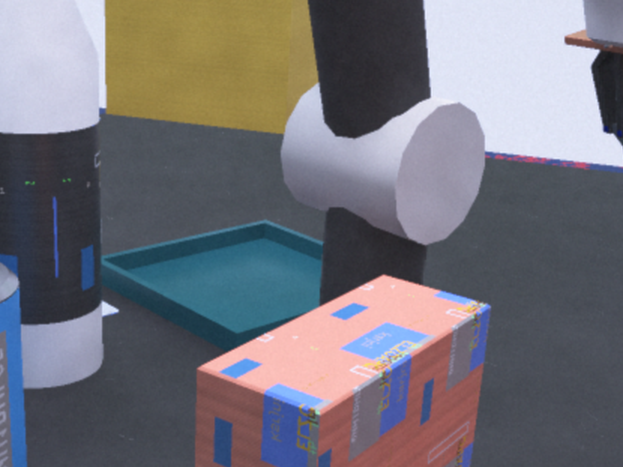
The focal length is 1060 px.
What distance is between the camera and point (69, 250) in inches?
23.25

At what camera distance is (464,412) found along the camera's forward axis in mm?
325

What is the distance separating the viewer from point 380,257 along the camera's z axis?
47.9cm

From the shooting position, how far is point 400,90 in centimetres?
44.9

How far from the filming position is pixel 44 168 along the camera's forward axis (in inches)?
22.38

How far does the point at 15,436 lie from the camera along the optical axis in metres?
0.48

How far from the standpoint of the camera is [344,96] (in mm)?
453
